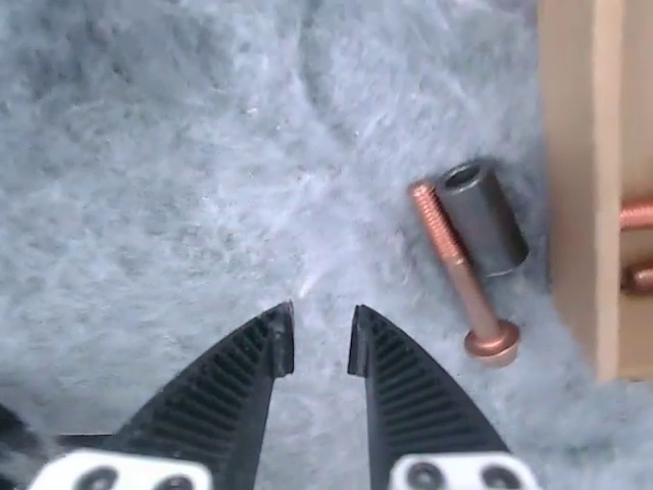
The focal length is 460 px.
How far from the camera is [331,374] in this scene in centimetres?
18.2

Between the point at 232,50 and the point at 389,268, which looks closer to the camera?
the point at 232,50

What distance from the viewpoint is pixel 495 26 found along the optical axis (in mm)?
130

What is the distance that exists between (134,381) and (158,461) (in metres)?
0.127

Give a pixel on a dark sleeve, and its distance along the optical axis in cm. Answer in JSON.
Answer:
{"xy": [483, 216], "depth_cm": 13.9}

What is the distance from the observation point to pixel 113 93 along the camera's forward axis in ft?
0.464

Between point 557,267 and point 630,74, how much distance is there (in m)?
0.061

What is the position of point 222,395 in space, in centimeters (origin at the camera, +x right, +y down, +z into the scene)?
(-2.3, 3.0, 9.3)

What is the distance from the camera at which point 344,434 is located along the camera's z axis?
0.195 metres

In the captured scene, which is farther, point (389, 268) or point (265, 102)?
point (389, 268)

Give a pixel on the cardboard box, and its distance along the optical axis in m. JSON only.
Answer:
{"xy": [576, 185], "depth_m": 0.119}

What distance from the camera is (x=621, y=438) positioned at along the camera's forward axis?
0.622 feet

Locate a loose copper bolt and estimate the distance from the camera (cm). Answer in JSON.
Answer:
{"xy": [465, 271], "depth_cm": 15.0}

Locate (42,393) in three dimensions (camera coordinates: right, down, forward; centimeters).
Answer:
(-12.3, 6.2, 19.2)

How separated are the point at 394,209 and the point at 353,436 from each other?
102mm

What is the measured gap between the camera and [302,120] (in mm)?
142

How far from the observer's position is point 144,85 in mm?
140

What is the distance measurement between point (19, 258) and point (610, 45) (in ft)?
0.626

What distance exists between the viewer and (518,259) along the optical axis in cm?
14.6

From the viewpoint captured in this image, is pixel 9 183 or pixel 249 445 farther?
pixel 9 183
